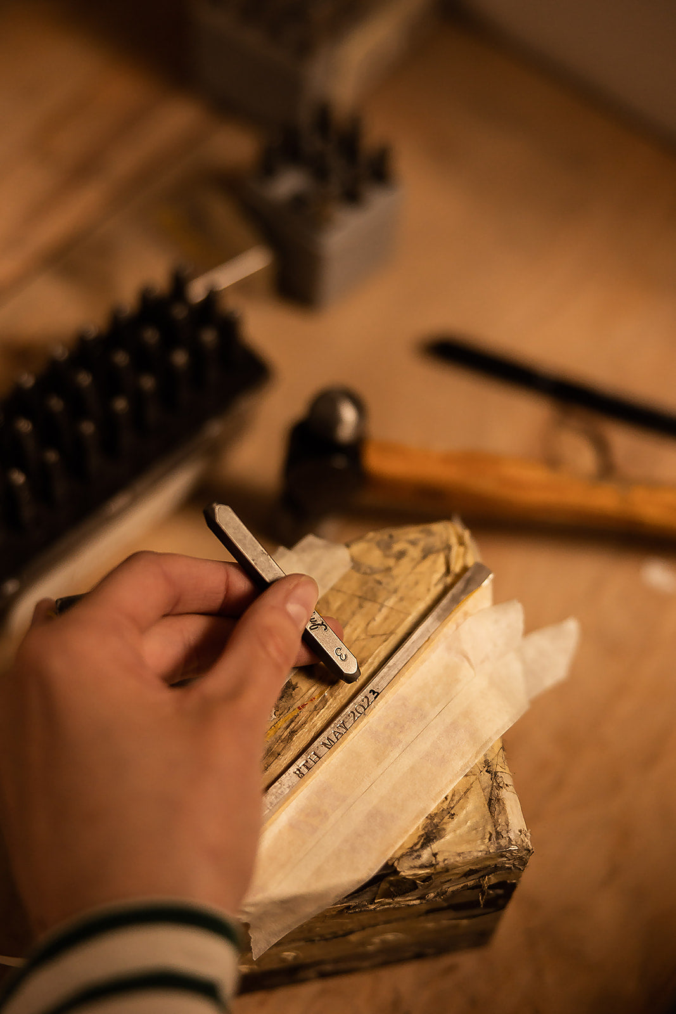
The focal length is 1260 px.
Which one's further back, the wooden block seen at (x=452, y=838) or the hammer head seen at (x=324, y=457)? hammer head
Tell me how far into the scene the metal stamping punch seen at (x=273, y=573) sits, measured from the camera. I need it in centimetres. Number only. 38.9
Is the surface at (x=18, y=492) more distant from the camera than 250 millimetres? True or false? true
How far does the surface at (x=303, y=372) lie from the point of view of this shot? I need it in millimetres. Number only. 586
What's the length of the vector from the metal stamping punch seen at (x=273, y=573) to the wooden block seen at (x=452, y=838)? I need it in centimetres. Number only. 9.5
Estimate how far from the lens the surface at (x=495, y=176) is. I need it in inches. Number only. 26.2
